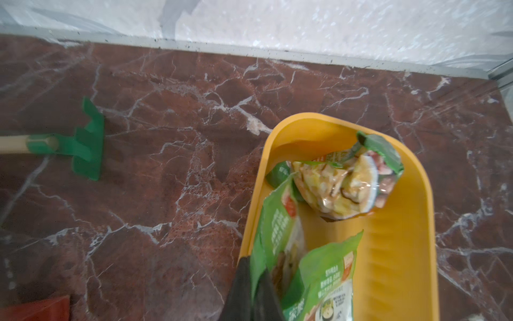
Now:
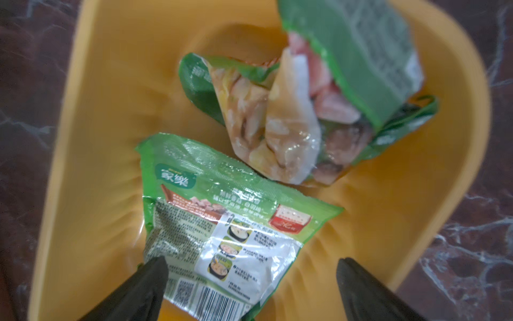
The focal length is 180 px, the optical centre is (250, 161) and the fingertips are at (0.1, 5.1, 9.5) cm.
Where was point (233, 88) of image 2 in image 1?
[322, 172]
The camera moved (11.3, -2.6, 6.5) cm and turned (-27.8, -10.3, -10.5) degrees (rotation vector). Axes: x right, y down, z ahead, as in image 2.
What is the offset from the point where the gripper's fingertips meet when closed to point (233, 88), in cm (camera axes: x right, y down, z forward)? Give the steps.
Match in image 1: (322, 172)
Lens distortion: small
Corrected for the turn = (322, 172) rotated by (27.8, 10.3, 10.5) degrees = (376, 96)
Shift in x = 376 - 233 = 143 px
Pixels from centre = 376 - 250 = 126 px
Depth = (focal length · move right - pixels from centre · move ahead) / shift = (180 · 11.3 - 126 · 6.5) / 143 = (2034 - 819) / 143 = 1215 / 143 = 8.5 cm
Right of the camera ≈ -0.8 cm
Down from the camera ≈ -3.2 cm
Offset = (right, down, depth) - fingertips = (-0.8, -3.2, 8.5) - (0.1, 5.1, 9.5) = (-0.9, -8.3, -1.0) cm
Between the fingers? no
